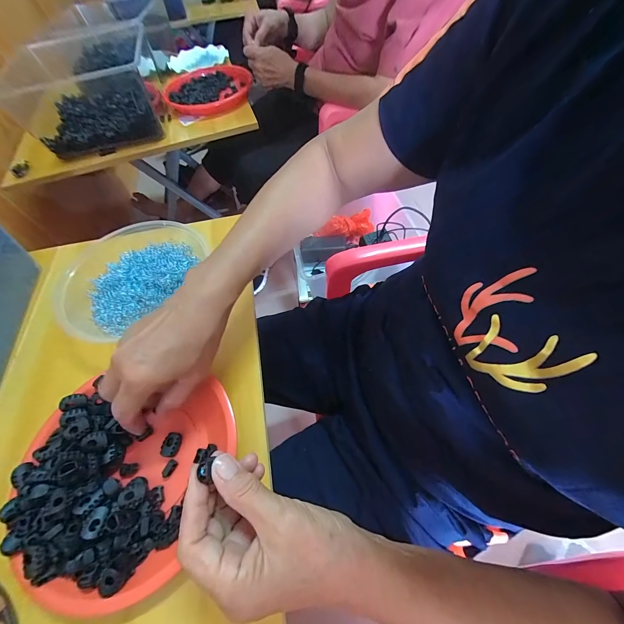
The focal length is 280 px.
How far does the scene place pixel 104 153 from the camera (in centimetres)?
65.9

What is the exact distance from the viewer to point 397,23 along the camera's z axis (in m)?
0.54

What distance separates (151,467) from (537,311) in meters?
0.35

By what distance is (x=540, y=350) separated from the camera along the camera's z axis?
0.579ft

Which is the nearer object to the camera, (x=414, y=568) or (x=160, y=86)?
(x=414, y=568)

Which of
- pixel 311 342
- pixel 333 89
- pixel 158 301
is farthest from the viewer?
pixel 333 89

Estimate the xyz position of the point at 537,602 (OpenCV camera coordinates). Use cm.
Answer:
(16.1, 20.7, 19.6)

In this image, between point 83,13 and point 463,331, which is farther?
point 83,13

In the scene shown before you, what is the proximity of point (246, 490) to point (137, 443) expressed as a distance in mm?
160

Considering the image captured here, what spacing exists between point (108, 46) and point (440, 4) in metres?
0.96

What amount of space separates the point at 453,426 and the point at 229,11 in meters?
1.76

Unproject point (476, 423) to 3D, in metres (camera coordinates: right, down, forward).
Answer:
(0.149, 0.101, 0.249)

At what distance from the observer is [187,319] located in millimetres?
229

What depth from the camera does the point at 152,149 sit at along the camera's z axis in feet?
2.15

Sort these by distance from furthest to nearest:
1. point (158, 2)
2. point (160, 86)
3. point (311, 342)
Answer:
point (158, 2) > point (160, 86) > point (311, 342)

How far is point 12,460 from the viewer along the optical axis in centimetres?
39.7

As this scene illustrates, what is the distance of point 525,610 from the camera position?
0.19 meters

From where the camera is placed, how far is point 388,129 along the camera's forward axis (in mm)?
249

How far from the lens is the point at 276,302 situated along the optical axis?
37.97 inches

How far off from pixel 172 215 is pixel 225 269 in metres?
1.15

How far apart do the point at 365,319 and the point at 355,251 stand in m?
0.12

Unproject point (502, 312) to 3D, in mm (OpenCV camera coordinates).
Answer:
(137, 0, 197)
